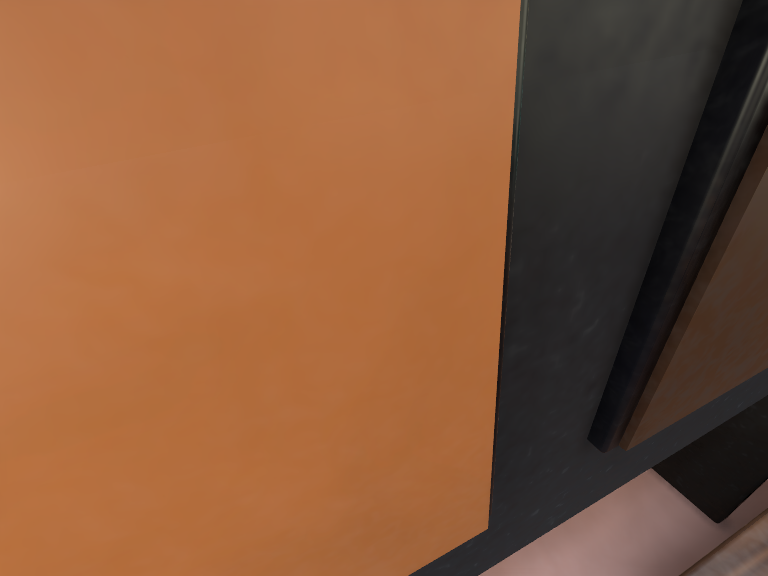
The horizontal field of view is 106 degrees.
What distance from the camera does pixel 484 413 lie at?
1.126 feet

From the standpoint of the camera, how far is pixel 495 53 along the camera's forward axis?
0.549ft

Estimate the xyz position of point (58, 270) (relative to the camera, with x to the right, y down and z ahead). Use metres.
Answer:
(-0.160, -0.009, 0.142)

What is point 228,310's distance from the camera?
18.0 cm

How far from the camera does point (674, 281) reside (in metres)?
0.411

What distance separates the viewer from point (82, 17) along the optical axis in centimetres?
11.0

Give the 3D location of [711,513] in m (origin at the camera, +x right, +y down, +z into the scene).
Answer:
(1.921, 1.323, 1.690)

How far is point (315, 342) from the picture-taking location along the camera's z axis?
213 mm

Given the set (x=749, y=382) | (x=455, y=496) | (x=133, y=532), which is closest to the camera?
(x=133, y=532)

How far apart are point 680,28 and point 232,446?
0.548 metres

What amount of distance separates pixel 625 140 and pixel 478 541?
902mm

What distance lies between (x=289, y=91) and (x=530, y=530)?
1.174m

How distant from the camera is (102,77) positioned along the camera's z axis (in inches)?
4.66

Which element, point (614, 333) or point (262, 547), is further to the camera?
point (614, 333)

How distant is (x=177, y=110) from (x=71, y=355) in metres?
0.146

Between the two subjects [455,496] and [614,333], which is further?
[614,333]

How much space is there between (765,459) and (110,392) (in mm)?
2448

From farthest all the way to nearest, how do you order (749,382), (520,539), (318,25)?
(749,382) > (520,539) > (318,25)

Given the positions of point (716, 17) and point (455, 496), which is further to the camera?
point (455, 496)

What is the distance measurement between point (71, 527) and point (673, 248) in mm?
696

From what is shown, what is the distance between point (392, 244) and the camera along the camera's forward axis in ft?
0.655

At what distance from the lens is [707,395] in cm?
64.4

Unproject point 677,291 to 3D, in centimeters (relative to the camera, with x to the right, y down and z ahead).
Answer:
(42.7, 0.5, 41.9)
